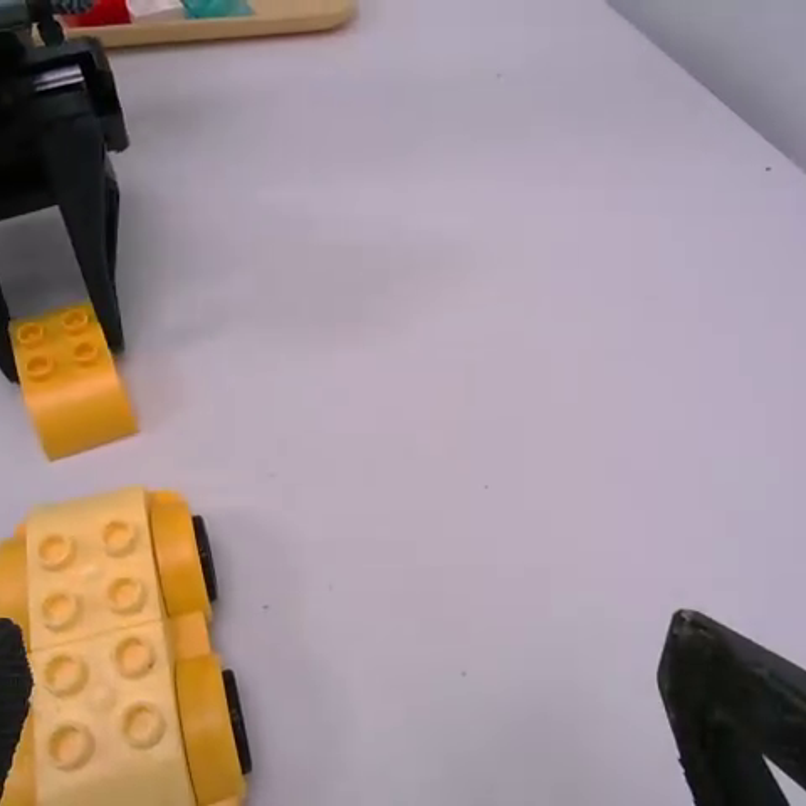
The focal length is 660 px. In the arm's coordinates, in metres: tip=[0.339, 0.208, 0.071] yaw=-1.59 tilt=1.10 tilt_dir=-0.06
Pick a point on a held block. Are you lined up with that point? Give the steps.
Held block: at (71, 383)
Spot straight below the gripper: (311, 773)
Gap right in the image: about -0.086 m
Gap up in the image: about 0.116 m
Image right, in the arm's axes = (cos(yaw), sin(yaw)) = (cos(-1.59), sin(-1.59)) = (-0.019, -1.000)
Image up, in the arm's axes = (-sin(yaw), cos(yaw)) = (1.000, -0.019)
Move = gap right * image right + gap up * image up = -0.086 * (-0.019, -1.000) + 0.116 * (1.000, -0.019) = (0.118, 0.084) m
Target = tip + move = (0.339, 0.208) + (0.118, 0.084) = (0.457, 0.292) m
Length of the move = sqrt(0.118^2 + 0.084^2) = 0.145 m
Lined up (within 0.02 m)? 0.145 >= 0.02, so no
